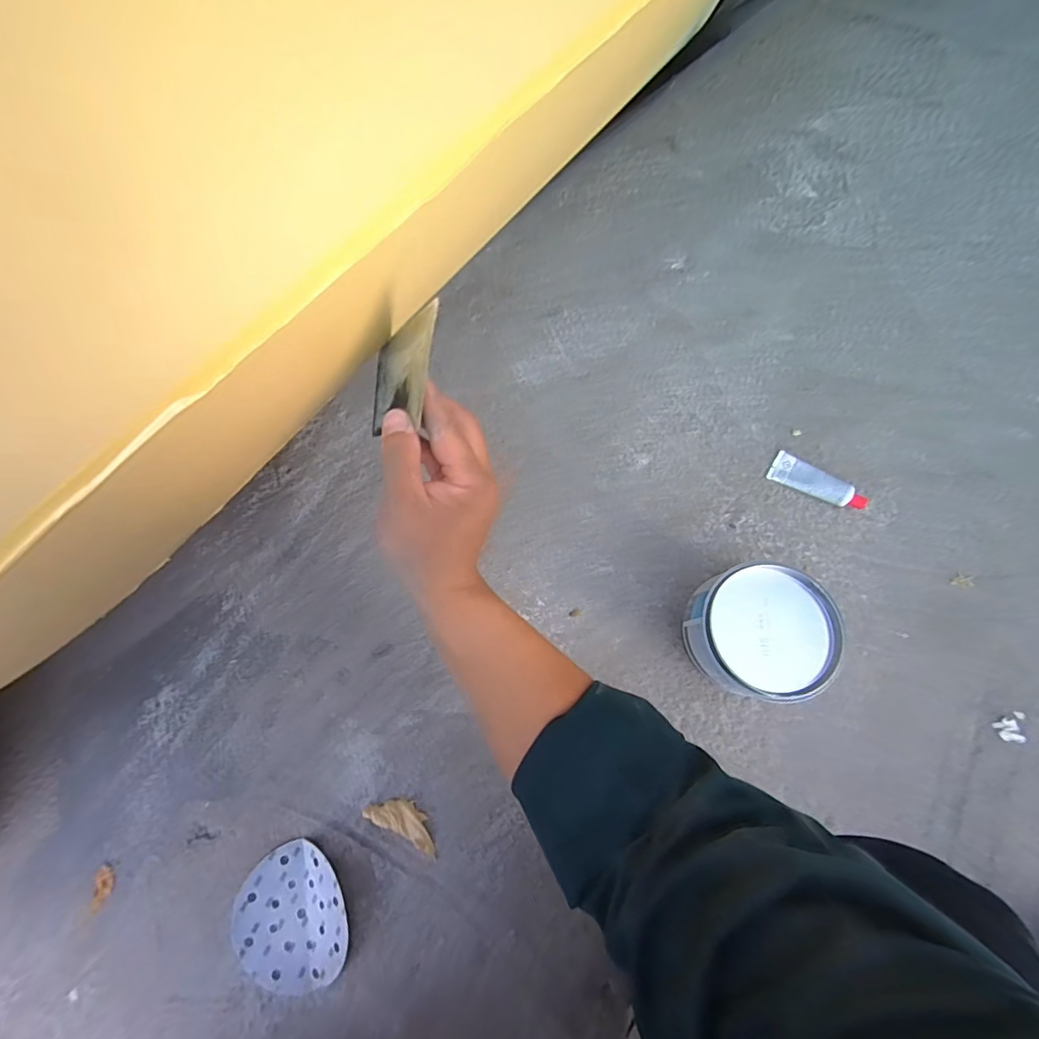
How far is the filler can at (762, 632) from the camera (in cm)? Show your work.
Edges: (682, 632), (842, 632)
True size ≈ 18.9 cm
Apparent size = 842 - 682 = 160 px
Focal length ≈ 480 px
Depth = focal length · true size / apparent size = 480 · 18.9 / 160 = 56.7 cm
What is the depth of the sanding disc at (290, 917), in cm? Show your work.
Edges: (291, 840), (290, 996)
True size ≈ 17.3 cm
Apparent size = √((291 - 290)² + (996 - 840)²) = 156 px
Depth = focal length · true size / apparent size = 480 · 17.3 / 156 = 53.2 cm
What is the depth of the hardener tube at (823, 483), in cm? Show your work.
Edges: (771, 462), (865, 509)
True size ≈ 14.0 cm
Apparent size = √((865 - 771)² + (509 - 462)²) = 105 px
Depth = focal length · true size / apparent size = 480 · 14.0 / 105 = 64.0 cm
